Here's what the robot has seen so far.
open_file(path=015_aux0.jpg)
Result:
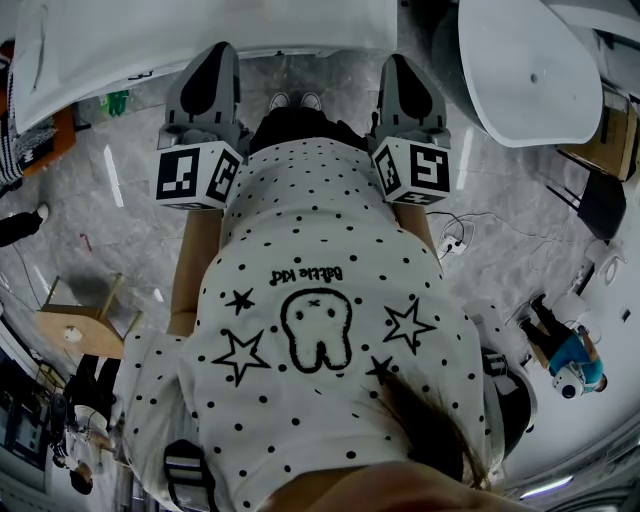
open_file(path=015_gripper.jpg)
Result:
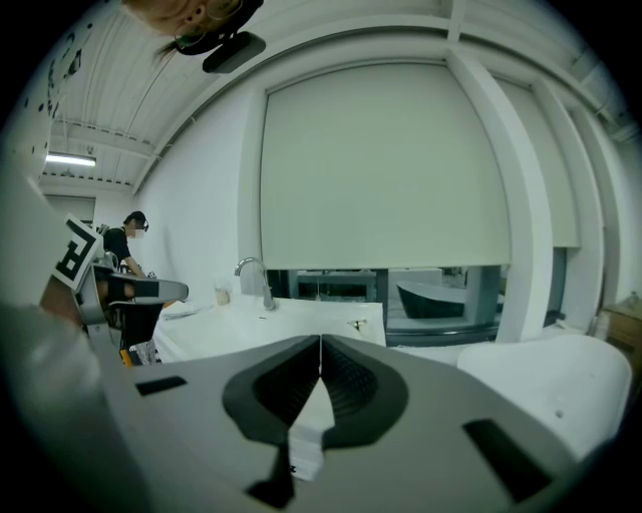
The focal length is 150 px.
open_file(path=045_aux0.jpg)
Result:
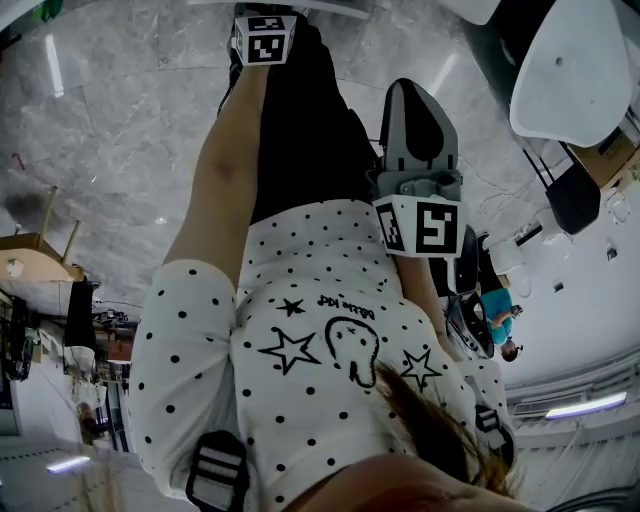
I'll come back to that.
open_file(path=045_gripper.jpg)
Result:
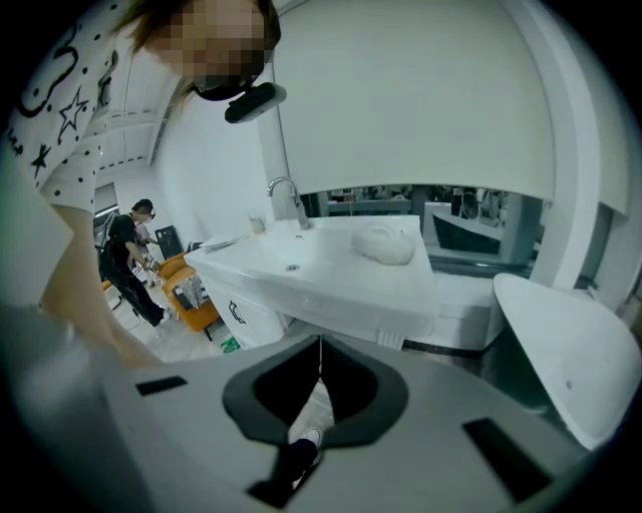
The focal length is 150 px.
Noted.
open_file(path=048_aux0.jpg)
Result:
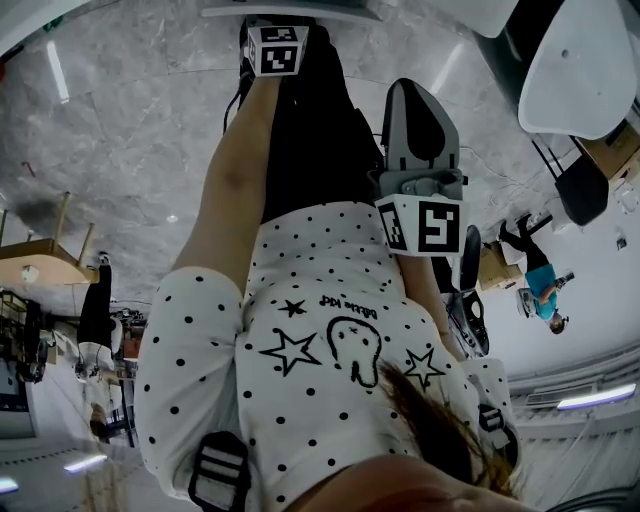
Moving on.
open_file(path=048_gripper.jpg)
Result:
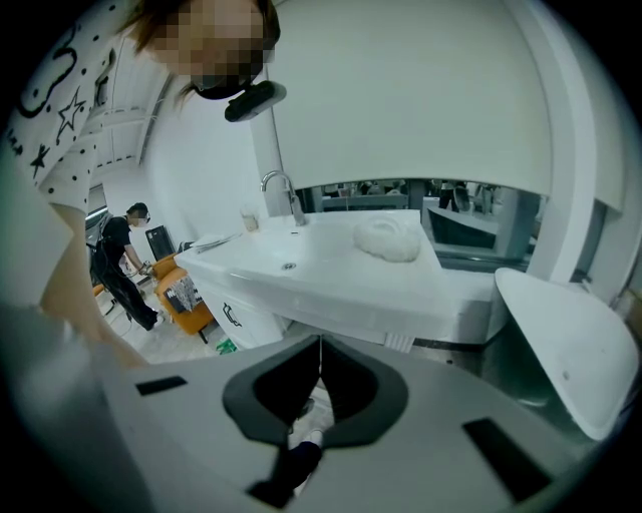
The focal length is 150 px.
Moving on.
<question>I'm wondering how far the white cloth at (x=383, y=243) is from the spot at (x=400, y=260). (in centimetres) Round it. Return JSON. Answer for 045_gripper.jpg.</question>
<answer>{"result_cm": 5}</answer>
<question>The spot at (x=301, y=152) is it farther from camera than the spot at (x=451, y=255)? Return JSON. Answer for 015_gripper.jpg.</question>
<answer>{"result": true}</answer>
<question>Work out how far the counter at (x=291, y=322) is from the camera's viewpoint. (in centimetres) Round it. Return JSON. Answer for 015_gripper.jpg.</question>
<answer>{"result_cm": 58}</answer>
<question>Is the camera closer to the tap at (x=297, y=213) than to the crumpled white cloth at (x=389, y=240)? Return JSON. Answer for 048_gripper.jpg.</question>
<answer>{"result": false}</answer>
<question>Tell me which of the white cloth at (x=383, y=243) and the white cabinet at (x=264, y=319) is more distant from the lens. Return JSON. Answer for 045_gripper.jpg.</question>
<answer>{"result": "white cabinet"}</answer>
